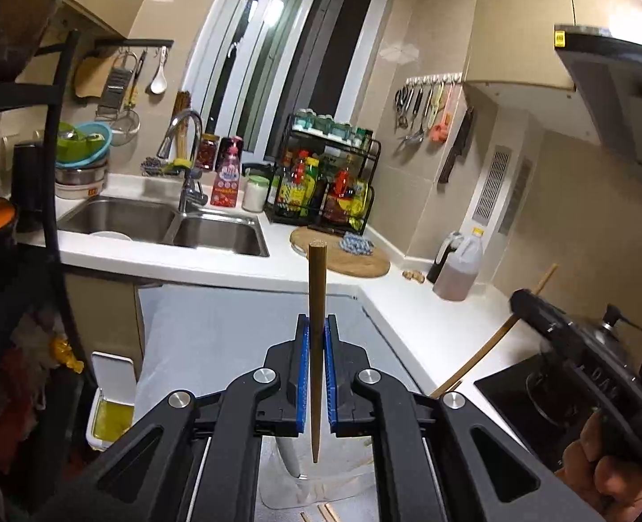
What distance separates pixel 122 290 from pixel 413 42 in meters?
1.433

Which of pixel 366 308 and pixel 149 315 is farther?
pixel 366 308

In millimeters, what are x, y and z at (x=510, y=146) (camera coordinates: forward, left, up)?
(732, -670, 398)

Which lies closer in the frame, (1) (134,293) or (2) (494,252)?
(1) (134,293)

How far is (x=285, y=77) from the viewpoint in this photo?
1009 millimetres

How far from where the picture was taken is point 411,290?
0.817 metres

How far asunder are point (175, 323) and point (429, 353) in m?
0.531

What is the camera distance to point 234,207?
106.8 centimetres

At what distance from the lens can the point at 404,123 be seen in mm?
951

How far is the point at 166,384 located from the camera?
1.152 feet

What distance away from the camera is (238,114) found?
1044 mm

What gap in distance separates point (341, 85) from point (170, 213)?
3.076 ft

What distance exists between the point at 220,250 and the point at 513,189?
1.084 meters

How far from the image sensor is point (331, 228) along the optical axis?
1084 millimetres

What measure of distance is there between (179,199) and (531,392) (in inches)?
52.24

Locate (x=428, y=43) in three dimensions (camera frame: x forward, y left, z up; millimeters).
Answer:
(797, -450, 892)

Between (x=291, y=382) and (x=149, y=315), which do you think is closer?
(x=291, y=382)

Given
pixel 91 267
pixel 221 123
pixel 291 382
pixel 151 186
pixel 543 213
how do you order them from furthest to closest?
pixel 221 123 > pixel 151 186 > pixel 543 213 > pixel 91 267 > pixel 291 382

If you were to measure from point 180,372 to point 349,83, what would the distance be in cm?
128.6

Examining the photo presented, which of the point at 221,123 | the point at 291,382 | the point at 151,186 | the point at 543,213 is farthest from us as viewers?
the point at 221,123

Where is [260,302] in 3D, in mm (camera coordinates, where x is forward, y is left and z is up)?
(623, 142, -97)

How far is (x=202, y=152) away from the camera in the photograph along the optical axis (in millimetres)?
970

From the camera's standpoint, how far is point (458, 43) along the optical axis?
0.650 meters
